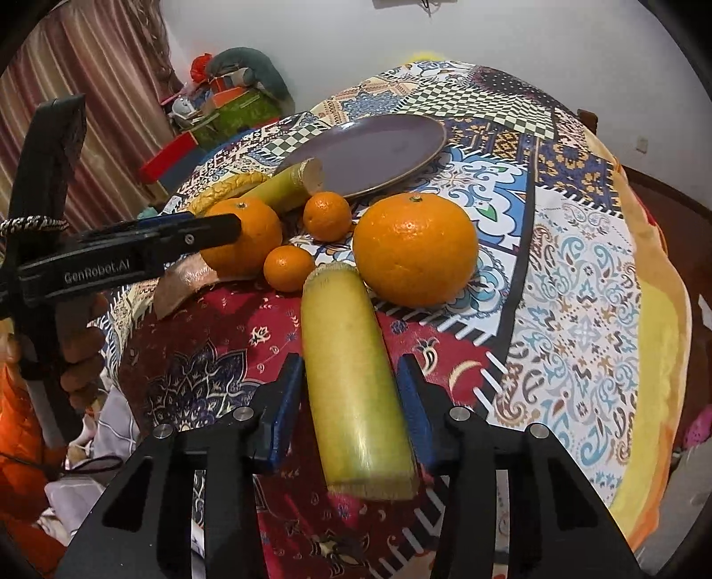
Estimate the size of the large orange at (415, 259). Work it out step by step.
Physical span ≈ 5.7 cm
Edges: (415, 193), (415, 307)
Span in the image = 307 - 193 = 114 px
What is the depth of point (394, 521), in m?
0.082
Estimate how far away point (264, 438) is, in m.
0.066
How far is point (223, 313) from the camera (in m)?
0.178
